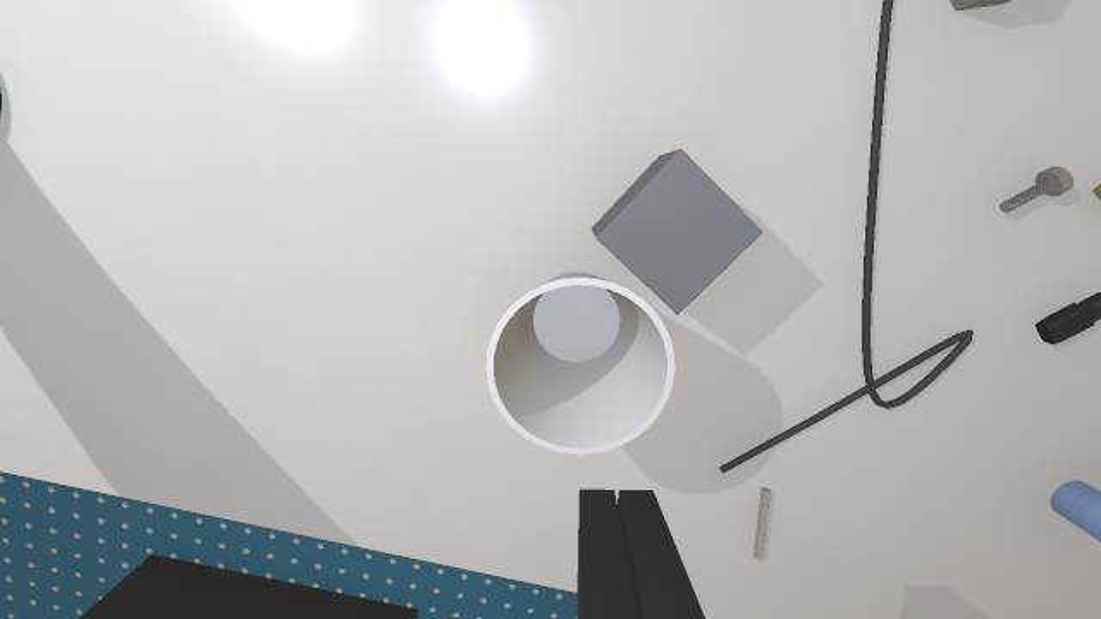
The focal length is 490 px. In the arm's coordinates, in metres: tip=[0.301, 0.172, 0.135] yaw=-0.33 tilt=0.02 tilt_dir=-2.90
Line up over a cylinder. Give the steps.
Cylinder: at (1079, 506)
Where the gripper would land: (586, 328)
Offset right in the image ≈ 0.284 m
Offset up in the image ≈ -0.100 m
Image right, in the arm's axes = (cos(yaw), sin(yaw)) = (cos(-0.33), sin(-0.33)) = (0.946, -0.324)
Image up, in the arm's axes = (-sin(yaw), cos(yaw)) = (0.324, 0.946)
Move = offset right × image right + offset up × image up = 0.284 × (0.946, -0.324) + (-0.100) × (0.324, 0.946) = (0.236, -0.187) m
Target = tip + move = (0.301, 0.172) + (0.236, -0.187) = (0.537, -0.015) m
Distance to move = √(0.236² + (-0.187)²) = 0.301 m
Already lined up (within 0.02 m)? 0.301 ≥ 0.02, so no
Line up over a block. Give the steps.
Block: at (675, 229)
Where the gripper would land: (586, 328)
Offset right in the image ≈ 0.036 m
Offset up in the image ≈ 0.060 m
Image right, in the arm's axes = (cos(yaw), sin(yaw)) = (cos(-0.33), sin(-0.33)) = (0.946, -0.324)
Image up, in the arm's axes = (-sin(yaw), cos(yaw)) = (0.324, 0.946)
Move = offset right × image right + offset up × image up = 0.036 × (0.946, -0.324) + 0.060 × (0.324, 0.946) = (0.053, 0.045) m
Target = tip + move = (0.301, 0.172) + (0.053, 0.045) = (0.354, 0.217) m
Distance to move = √(0.053² + 0.045²) = 0.070 m
Already lined up (within 0.02 m)? 0.070 ≥ 0.02, so no
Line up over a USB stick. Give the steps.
USB stick: at (1070, 320)
Where the gripper would land: (586, 328)
Offset right in the image ≈ 0.257 m
Offset up in the image ≈ 0.009 m
Image right, in the arm's axes = (cos(yaw), sin(yaw)) = (cos(-0.33), sin(-0.33)) = (0.946, -0.324)
Image up, in the arm's axes = (-sin(yaw), cos(yaw)) = (0.324, 0.946)
Move = offset right × image right + offset up × image up = 0.257 × (0.946, -0.324) + 0.009 × (0.324, 0.946) = (0.246, -0.075) m
Target = tip + move = (0.301, 0.172) + (0.246, -0.075) = (0.547, 0.097) m
Distance to move = √(0.246² + (-0.075)²) = 0.257 m
Already lined up (within 0.02 m)? 0.257 ≥ 0.02, so no
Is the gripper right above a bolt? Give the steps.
Bolt: at (1045, 184)
Where the gripper would land: (586, 328)
Offset right in the image ≈ 0.226 m
Offset up in the image ≈ 0.078 m
Image right, in the arm's axes = (cos(yaw), sin(yaw)) = (cos(-0.33), sin(-0.33)) = (0.946, -0.324)
Image up, in the arm's axes = (-sin(yaw), cos(yaw)) = (0.324, 0.946)
Move = offset right × image right + offset up × image up = 0.226 × (0.946, -0.324) + 0.078 × (0.324, 0.946) = (0.239, 0.001) m
Target = tip + move = (0.301, 0.172) + (0.239, 0.001) = (0.540, 0.173) m
Distance to move = √(0.239² + 0.001²) = 0.239 m
Lined up (within 0.02 m)? 0.239 ≥ 0.02, so no
